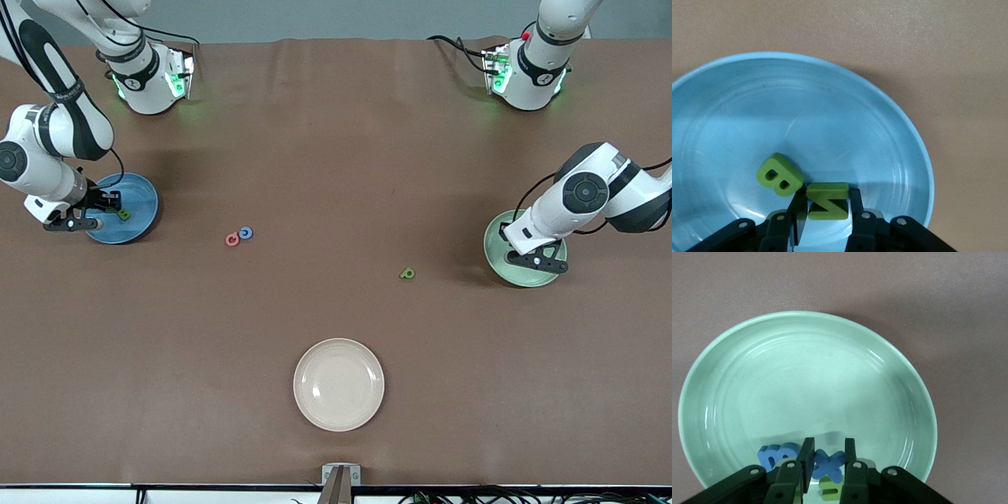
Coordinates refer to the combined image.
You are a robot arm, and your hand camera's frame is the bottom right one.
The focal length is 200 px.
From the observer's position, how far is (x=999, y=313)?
0.498ft

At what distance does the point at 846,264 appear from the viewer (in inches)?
5.76

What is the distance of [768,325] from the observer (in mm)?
141

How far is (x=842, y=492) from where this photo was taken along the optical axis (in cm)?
8.8

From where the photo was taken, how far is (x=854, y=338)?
14.3 cm

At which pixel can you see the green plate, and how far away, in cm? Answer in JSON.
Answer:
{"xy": [830, 357], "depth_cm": 16.0}

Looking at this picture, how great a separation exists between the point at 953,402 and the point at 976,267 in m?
0.103

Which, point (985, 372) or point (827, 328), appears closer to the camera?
point (827, 328)

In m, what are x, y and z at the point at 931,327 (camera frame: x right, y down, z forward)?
(0.069, -0.041, 0.156)

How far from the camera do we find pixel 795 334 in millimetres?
152

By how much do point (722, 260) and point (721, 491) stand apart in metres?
0.154

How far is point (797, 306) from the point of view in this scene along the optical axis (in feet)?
0.511

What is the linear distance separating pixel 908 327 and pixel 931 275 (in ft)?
0.128

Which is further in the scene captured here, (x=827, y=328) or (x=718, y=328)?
(x=718, y=328)

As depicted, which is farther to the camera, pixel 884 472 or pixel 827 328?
pixel 827 328

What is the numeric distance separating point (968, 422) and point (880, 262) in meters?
0.152

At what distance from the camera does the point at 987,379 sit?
6.54 inches

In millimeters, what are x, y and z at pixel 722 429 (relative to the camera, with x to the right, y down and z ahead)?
(-107, 44, 180)
